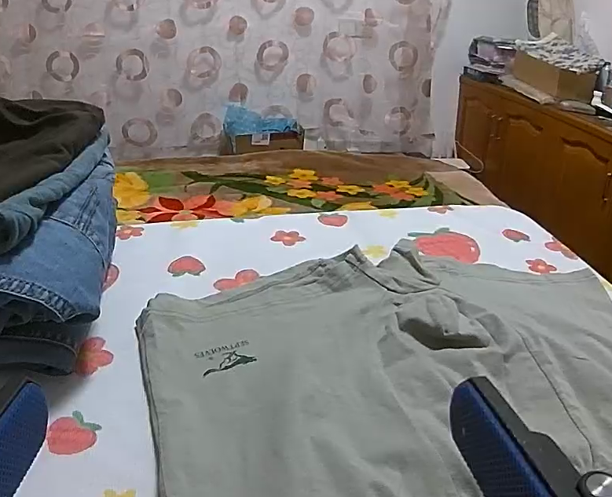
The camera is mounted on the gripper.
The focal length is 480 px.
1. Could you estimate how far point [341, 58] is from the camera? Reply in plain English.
From the lens, point [341, 58] is about 214.1 centimeters away.
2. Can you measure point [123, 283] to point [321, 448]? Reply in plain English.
Point [123, 283] and point [321, 448] sit about 25.0 centimeters from each other.
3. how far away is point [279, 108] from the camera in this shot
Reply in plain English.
The distance between the lens and point [279, 108] is 219.8 centimeters.
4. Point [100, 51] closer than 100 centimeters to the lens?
Nope
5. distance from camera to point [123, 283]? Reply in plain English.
Point [123, 283] is at a depth of 41.6 centimeters.
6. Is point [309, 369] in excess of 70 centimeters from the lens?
Nope
